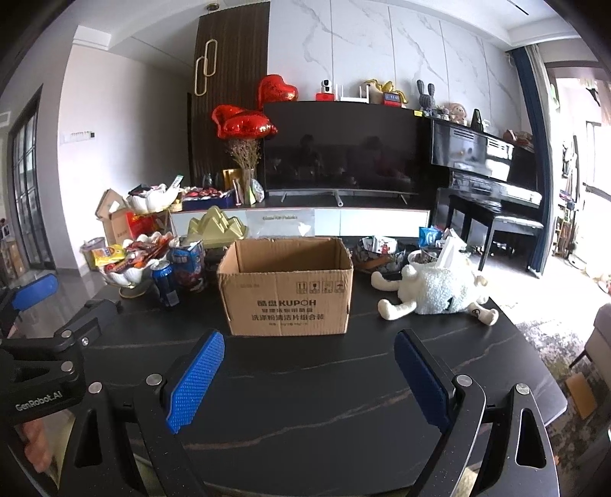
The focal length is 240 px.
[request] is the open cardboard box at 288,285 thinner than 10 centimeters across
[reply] no
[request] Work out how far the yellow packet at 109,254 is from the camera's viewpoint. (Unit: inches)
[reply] 20.4 inches
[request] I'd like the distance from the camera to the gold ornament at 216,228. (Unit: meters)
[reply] 0.649 meters
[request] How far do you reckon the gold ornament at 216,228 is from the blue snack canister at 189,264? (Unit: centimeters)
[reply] 15.2 centimeters
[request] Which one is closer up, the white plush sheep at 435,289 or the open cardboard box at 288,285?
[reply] the open cardboard box
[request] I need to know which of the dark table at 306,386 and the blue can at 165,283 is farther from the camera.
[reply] the blue can
